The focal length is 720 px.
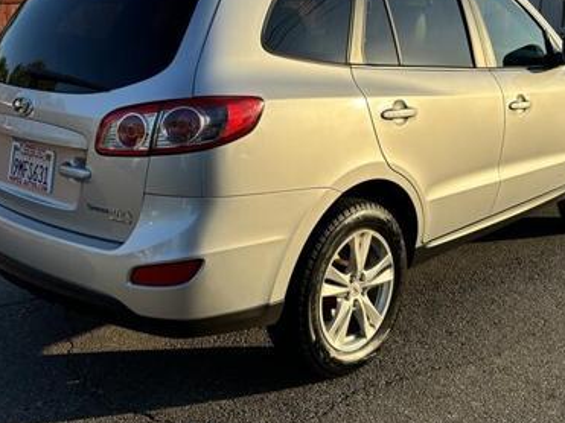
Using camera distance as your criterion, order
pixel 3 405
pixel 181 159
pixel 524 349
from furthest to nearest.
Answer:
pixel 524 349, pixel 3 405, pixel 181 159

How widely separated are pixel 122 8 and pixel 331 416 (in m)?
1.88

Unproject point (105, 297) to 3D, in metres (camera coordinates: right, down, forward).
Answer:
(-0.66, 0.32, 2.69)

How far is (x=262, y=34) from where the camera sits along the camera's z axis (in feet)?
9.10

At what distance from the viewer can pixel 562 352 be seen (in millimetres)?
3573

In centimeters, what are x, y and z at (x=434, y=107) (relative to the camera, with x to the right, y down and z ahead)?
(72, -50, 340)

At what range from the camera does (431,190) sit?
350 cm

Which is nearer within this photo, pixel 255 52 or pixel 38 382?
pixel 255 52

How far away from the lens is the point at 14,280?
303 cm

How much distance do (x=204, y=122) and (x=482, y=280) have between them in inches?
98.2

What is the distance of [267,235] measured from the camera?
273 cm

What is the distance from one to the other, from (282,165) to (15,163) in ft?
3.84

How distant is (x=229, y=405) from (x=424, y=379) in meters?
0.90

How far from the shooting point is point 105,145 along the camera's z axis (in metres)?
2.62

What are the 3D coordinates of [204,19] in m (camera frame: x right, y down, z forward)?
(-0.29, -0.72, 2.64)

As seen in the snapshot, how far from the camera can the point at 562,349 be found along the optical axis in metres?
3.60

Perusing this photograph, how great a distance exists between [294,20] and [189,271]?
113cm

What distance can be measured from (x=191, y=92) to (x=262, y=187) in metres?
0.44

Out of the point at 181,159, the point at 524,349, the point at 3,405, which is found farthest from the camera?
the point at 524,349

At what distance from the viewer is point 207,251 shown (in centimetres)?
258

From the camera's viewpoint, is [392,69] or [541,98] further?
[541,98]

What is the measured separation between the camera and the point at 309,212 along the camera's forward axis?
9.39 feet

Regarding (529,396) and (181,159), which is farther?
(529,396)
